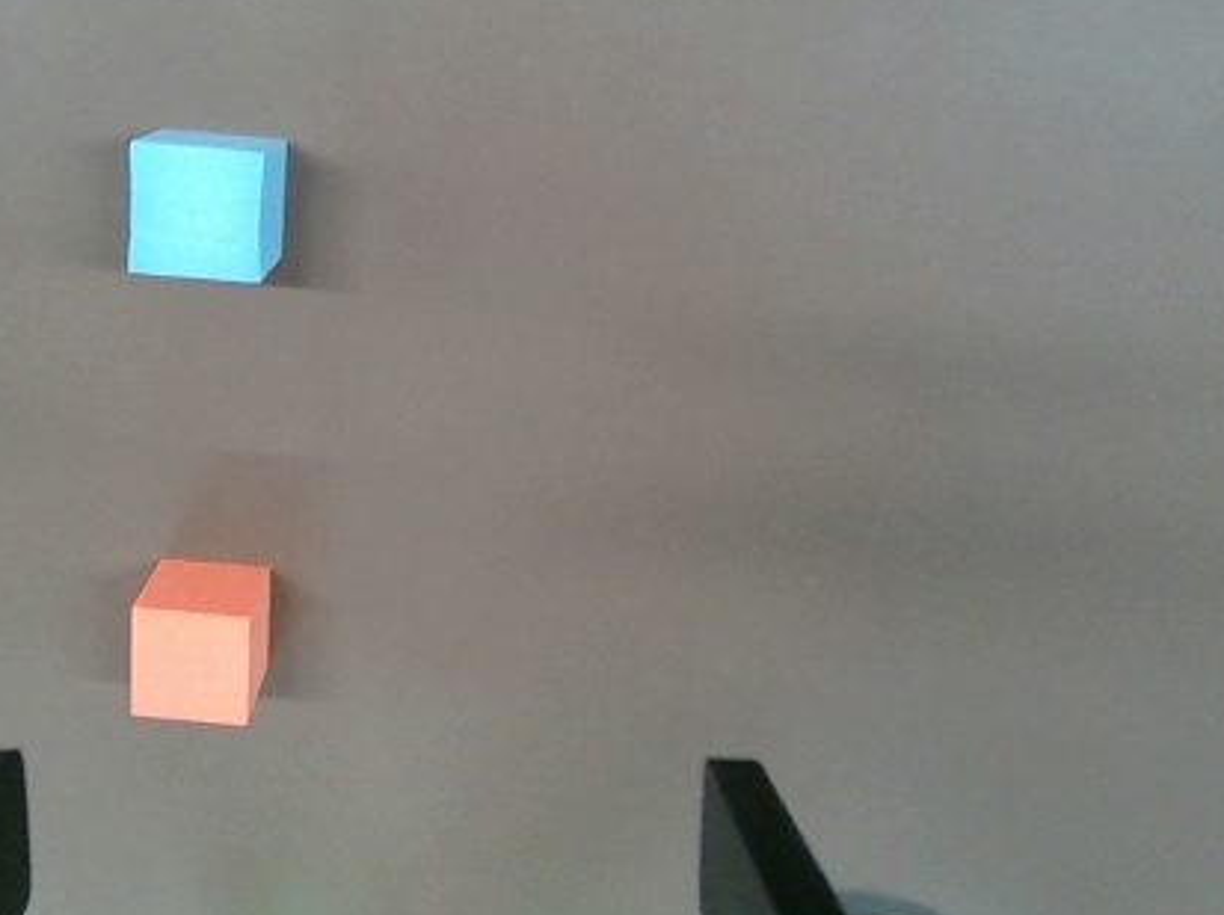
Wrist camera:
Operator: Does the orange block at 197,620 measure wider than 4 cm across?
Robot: yes
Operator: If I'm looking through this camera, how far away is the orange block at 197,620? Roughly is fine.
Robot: I'd estimate 57 cm.
